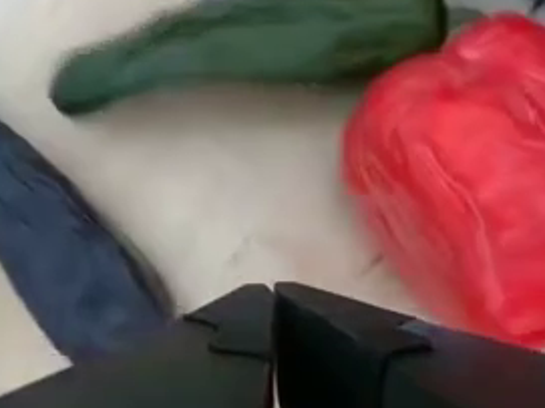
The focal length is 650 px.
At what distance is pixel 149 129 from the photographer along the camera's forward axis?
0.720ft

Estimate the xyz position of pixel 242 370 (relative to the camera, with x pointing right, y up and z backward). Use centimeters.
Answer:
(-0.3, -1.6, -6.1)

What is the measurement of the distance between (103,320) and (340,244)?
80 mm

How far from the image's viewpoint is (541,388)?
0.197 feet

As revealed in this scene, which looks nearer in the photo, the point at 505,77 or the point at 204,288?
the point at 505,77

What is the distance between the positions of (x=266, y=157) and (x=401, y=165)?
0.062m

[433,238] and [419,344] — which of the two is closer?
[419,344]

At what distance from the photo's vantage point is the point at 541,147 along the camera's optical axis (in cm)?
16.1

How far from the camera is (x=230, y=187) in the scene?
0.218 metres

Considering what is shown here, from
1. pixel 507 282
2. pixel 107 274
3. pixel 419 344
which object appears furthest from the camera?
pixel 107 274

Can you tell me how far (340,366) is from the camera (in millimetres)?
74

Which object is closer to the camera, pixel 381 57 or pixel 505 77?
pixel 505 77

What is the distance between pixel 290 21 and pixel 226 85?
3.4 centimetres

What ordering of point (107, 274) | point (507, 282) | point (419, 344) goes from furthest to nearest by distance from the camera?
1. point (107, 274)
2. point (507, 282)
3. point (419, 344)

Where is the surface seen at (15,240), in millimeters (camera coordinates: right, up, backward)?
(-83, -12, -202)

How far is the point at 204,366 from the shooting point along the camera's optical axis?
0.204 ft

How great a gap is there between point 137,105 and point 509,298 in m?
0.132

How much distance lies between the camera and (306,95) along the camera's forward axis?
0.223 m

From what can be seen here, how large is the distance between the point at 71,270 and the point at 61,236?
0.012 meters

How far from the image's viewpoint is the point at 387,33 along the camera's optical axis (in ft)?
0.655

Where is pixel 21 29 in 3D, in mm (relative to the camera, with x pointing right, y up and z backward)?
(-90, 62, -224)

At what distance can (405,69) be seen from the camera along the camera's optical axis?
176 mm

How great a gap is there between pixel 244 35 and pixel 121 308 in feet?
0.305
